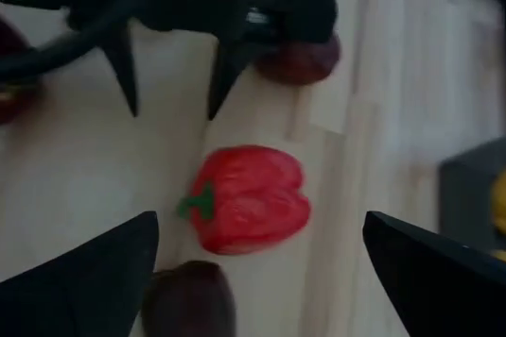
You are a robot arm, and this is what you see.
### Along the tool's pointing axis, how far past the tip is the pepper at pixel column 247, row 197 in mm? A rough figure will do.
76

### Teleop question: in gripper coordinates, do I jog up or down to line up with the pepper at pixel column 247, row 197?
down

